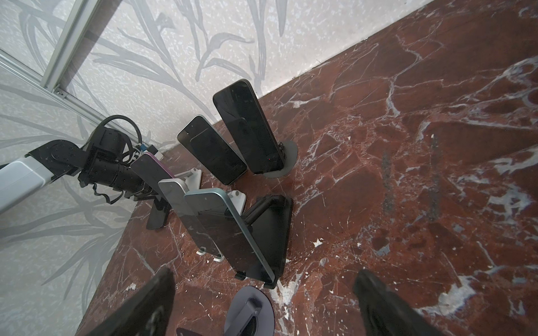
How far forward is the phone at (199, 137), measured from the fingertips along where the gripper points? Close to 305 mm.
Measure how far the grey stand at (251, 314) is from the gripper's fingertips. 203 mm from the fingertips.
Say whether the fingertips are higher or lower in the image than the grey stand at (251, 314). The fingertips are higher in the image.
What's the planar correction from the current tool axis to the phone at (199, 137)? Move 121 mm to the left and 29 mm down.
